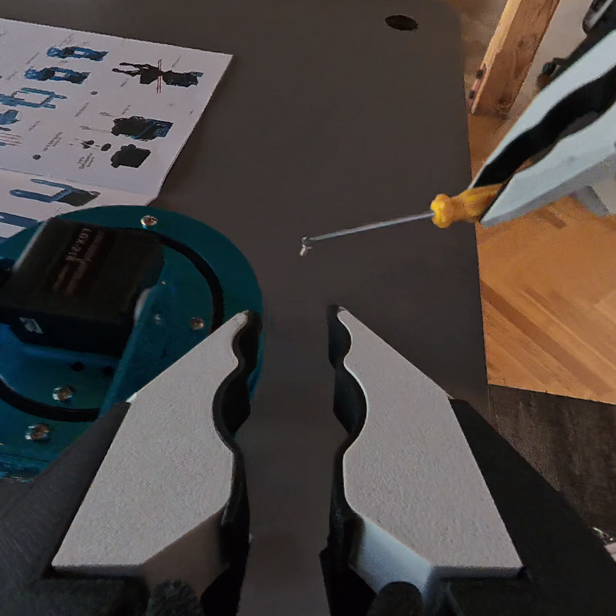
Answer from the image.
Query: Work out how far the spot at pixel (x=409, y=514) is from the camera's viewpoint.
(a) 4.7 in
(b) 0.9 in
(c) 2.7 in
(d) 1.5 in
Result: (c) 2.7 in
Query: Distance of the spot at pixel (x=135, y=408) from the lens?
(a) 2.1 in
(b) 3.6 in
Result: (b) 3.6 in
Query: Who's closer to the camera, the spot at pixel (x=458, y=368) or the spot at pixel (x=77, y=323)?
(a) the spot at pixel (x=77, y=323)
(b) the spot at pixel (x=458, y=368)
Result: (a) the spot at pixel (x=77, y=323)
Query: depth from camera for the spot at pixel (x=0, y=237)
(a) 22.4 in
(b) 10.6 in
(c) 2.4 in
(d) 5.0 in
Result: (b) 10.6 in
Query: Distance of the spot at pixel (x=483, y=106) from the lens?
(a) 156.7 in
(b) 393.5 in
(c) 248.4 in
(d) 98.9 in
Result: (d) 98.9 in
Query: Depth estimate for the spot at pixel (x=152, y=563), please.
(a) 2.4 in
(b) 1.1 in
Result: (a) 2.4 in
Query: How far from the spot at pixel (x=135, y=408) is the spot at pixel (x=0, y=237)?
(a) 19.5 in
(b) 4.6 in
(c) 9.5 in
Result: (c) 9.5 in
